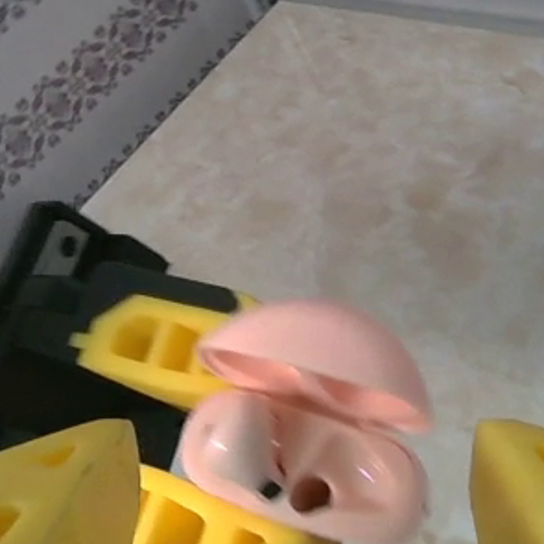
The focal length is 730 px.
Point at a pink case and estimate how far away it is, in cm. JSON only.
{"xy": [294, 445], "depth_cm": 13.7}
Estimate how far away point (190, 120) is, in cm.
80.5
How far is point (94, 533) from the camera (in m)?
0.078
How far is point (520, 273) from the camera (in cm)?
51.6
